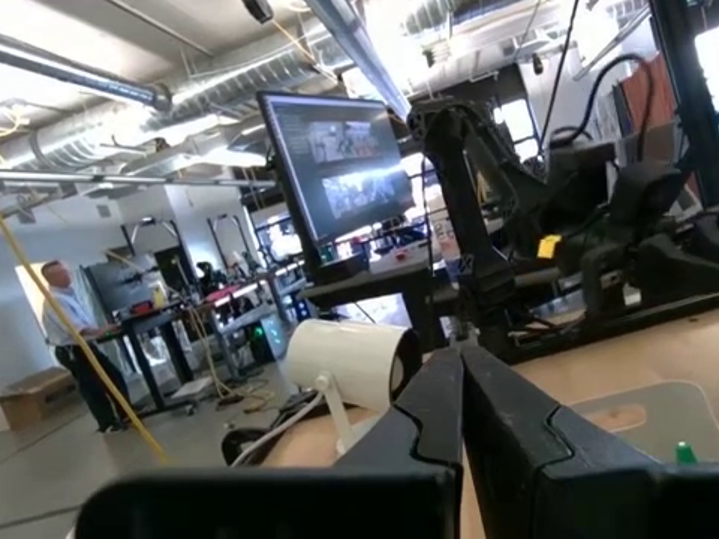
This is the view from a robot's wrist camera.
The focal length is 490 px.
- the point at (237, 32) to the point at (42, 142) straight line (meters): 2.11
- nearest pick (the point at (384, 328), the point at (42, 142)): point at (384, 328)
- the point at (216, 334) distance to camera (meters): 4.81
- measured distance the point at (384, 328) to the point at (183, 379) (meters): 4.62
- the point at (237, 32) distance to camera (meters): 4.04
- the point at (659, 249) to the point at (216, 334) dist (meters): 4.75
